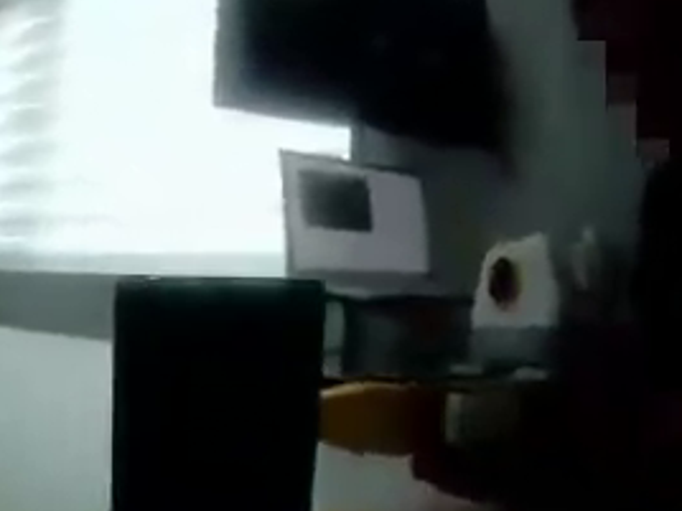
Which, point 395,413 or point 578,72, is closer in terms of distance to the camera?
point 395,413

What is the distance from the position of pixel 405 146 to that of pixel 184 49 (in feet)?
2.334

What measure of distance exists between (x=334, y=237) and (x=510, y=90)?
0.551 metres

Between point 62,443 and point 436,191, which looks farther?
point 436,191

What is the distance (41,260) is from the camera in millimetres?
1541

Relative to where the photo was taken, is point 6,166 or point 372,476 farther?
point 6,166

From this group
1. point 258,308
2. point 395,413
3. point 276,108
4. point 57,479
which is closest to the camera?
point 258,308

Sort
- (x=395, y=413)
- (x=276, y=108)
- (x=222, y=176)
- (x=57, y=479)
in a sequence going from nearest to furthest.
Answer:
(x=395, y=413) → (x=57, y=479) → (x=276, y=108) → (x=222, y=176)

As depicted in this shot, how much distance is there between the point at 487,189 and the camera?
117.1 cm

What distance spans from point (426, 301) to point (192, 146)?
822 millimetres

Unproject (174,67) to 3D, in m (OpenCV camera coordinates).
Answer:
(-0.453, -0.555, 1.451)

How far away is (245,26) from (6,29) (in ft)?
4.572

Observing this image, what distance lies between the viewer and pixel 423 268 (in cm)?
116.5

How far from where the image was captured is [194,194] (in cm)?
140.4

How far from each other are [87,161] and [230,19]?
2.754ft

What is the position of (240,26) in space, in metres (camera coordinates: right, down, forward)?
(-0.163, -0.427, 0.931)

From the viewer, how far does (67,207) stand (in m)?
1.521

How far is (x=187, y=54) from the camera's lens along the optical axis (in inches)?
56.76

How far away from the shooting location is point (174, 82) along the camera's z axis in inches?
56.98

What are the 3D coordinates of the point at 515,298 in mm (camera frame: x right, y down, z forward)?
(89, 20, 264)

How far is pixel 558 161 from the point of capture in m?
1.120

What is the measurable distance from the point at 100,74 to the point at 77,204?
429mm

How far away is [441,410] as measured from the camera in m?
0.203
